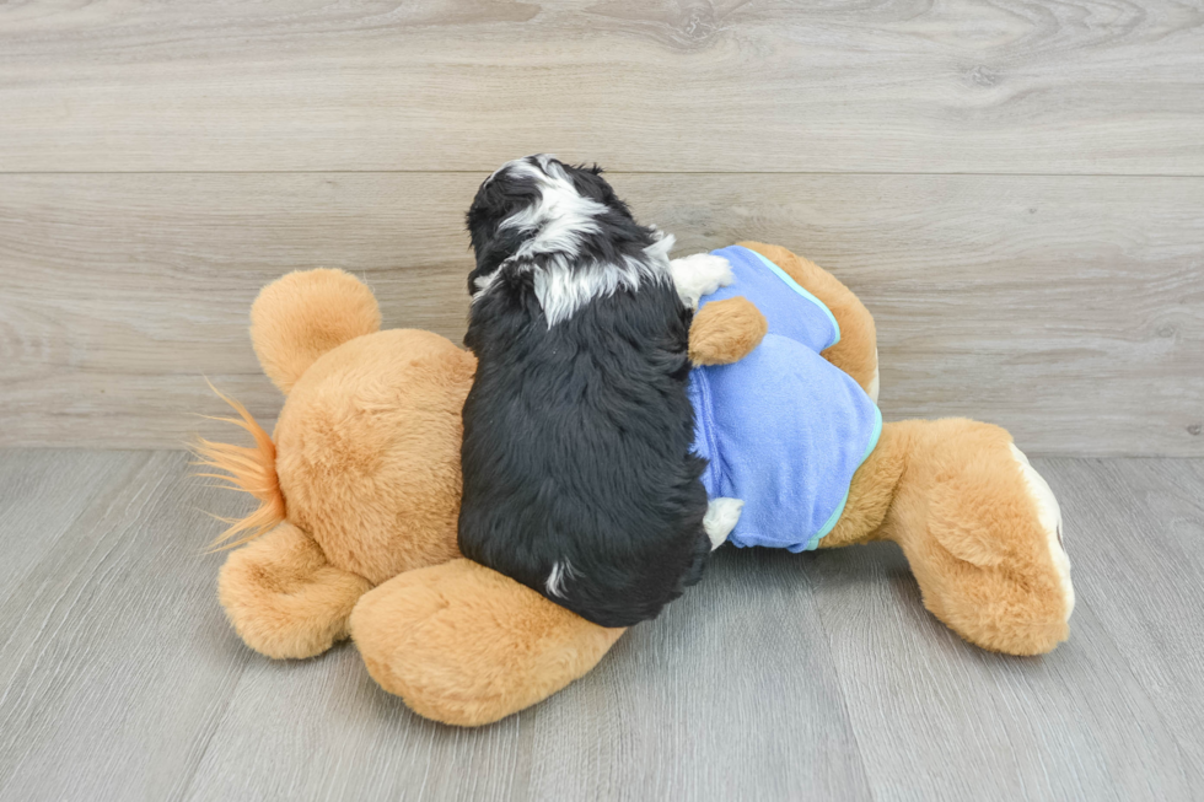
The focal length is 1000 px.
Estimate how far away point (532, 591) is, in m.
0.496
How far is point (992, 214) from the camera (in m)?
0.656
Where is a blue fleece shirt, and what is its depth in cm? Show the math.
Location: (780, 415)
Edge pixels: (766, 258), (793, 550)
Size in the image = √((793 - 766)² + (550 - 258)²) = 293 px
Actual size ≈ 15.9 cm
Depth = focal length · actual size / size in the image = 1000 · 15.9 / 293 = 54.3 cm
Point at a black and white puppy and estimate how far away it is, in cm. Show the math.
Location: (581, 399)
Edge pixels: (555, 160), (607, 624)
Size in the image = √((607 - 555)² + (624 - 160)²) = 467 px
Actual size ≈ 23.1 cm
Depth = focal length · actual size / size in the image = 1000 · 23.1 / 467 = 49.5 cm
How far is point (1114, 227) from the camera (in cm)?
65.9
